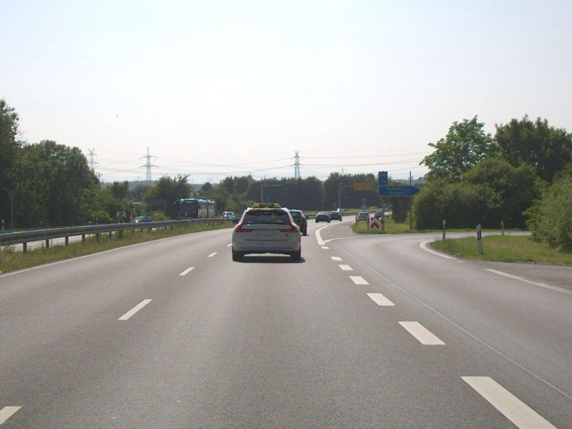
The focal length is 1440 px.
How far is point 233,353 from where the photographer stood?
48.3ft

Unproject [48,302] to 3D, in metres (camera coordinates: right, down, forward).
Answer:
(-3.59, 1.33, 21.71)

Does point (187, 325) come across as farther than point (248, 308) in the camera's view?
No

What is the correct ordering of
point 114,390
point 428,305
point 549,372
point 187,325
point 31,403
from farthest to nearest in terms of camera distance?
point 428,305 > point 187,325 > point 549,372 > point 114,390 > point 31,403

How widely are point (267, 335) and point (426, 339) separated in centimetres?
185

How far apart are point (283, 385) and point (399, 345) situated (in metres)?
3.72

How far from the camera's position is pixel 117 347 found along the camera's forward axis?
15.2m

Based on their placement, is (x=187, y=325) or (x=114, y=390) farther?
(x=187, y=325)

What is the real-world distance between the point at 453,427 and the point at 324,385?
7.92 ft

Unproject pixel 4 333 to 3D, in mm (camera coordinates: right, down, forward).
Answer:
(-3259, 1372, 16640)

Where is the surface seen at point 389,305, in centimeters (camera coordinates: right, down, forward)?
(156, 136, 2166)

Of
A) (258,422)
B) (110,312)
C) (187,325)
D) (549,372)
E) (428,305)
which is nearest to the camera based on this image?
(258,422)

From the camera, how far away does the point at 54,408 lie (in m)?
10.6

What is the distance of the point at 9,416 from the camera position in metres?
10.2

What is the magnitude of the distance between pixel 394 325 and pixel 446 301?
4848 mm

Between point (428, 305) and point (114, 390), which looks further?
point (428, 305)

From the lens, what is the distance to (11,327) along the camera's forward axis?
17.6m

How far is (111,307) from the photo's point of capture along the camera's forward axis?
20868mm

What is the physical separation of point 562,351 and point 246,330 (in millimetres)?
3991

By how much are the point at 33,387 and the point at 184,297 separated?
37.7 feet

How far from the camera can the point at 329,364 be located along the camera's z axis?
13762 millimetres

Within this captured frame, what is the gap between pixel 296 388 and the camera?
1194 cm

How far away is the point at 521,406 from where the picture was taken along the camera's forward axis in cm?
1095
